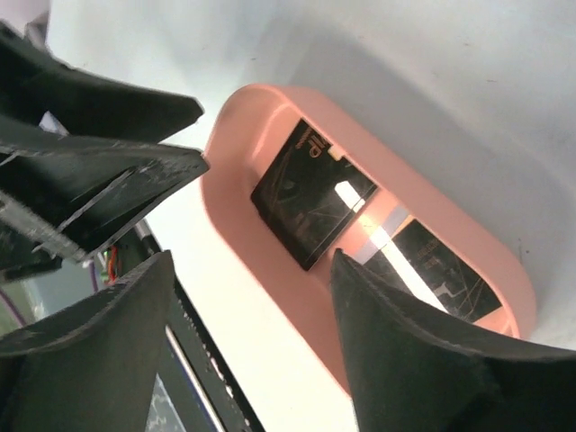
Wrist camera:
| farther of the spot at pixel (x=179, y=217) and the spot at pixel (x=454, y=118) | the spot at pixel (x=179, y=217) |
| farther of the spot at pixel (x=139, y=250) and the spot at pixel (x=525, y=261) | the spot at pixel (x=139, y=250) |
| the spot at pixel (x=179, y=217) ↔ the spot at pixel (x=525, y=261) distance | 27 cm |
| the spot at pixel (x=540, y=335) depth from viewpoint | 18 cm |
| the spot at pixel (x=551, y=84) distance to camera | 16 cm |
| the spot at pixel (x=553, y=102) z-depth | 16 cm |
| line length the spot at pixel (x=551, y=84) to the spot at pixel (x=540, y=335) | 11 cm |
